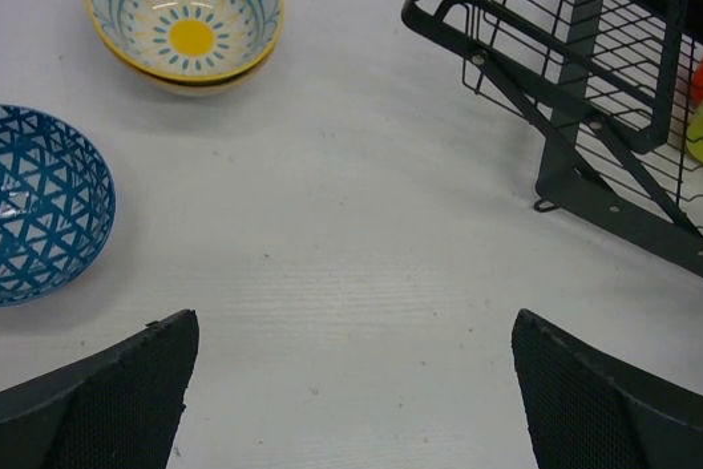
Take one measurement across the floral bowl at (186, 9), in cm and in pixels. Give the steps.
Real size ~ 12.1 cm
Edge pixels: (88, 11), (283, 11)
Apparent size = 283 - 88 = 195 px
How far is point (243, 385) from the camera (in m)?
0.35
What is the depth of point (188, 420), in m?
0.33
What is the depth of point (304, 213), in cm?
39.6
